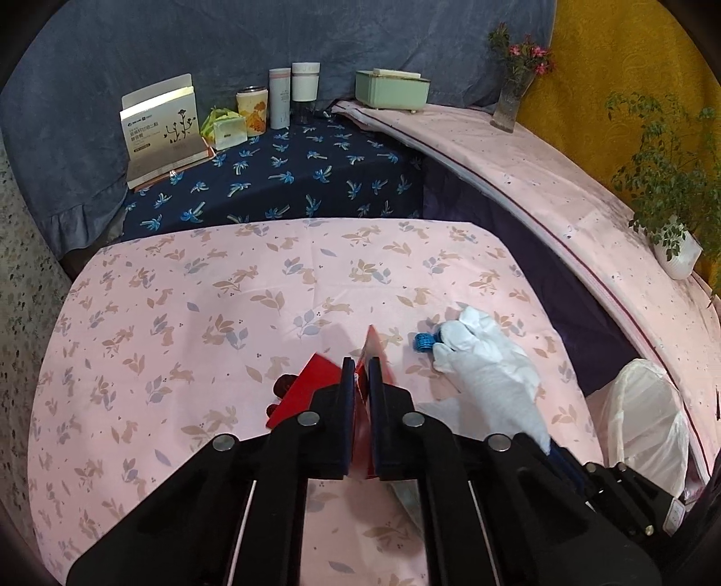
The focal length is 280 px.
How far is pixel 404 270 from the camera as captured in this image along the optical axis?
0.31 meters

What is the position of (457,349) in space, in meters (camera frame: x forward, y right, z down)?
(0.230, 0.084, 0.050)

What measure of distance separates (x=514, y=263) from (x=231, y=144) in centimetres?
68.9

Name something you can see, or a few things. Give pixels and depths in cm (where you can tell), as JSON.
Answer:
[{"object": "vase", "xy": [511, 99], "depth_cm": 72.9}, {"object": "small blue roll", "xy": [422, 341], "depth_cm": 24.2}, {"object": "green box", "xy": [391, 89], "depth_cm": 61.4}, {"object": "potted plant", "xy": [676, 252]}, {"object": "standing booklet", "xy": [160, 121], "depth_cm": 46.6}, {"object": "pink leaf-print cloth", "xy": [180, 324], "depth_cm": 23.8}]

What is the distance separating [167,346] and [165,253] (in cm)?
15.4

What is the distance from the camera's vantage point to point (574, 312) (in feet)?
1.60

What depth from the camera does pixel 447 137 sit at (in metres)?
0.58

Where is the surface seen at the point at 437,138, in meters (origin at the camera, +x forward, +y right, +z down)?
(0.526, 0.166, -0.337)

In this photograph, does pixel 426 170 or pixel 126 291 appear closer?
pixel 126 291

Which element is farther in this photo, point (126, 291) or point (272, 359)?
point (126, 291)

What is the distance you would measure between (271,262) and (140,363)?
18.5 cm

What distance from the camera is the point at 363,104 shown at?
0.71 m

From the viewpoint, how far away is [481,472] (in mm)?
61

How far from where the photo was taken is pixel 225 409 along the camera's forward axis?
19.4 centimetres

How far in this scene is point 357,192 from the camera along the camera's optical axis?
0.62 meters

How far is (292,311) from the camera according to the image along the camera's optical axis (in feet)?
0.87

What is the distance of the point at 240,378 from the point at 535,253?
0.61 meters

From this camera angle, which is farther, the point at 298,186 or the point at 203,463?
the point at 298,186
